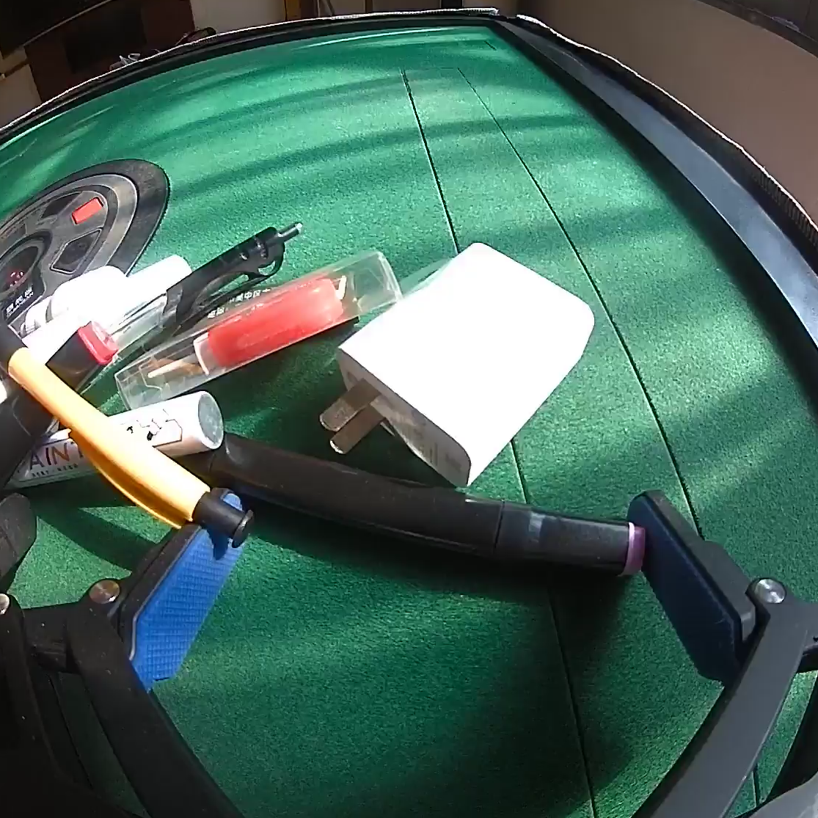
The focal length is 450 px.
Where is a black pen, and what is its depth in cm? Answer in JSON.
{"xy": [235, 263], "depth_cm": 14.0}
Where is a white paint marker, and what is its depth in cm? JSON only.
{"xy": [149, 431], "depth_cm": 10.1}
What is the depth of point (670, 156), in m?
0.222
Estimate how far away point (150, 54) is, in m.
1.539
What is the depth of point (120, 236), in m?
0.190
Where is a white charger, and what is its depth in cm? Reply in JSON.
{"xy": [470, 352], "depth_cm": 11.0}
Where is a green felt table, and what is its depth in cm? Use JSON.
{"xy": [368, 674], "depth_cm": 8.9}
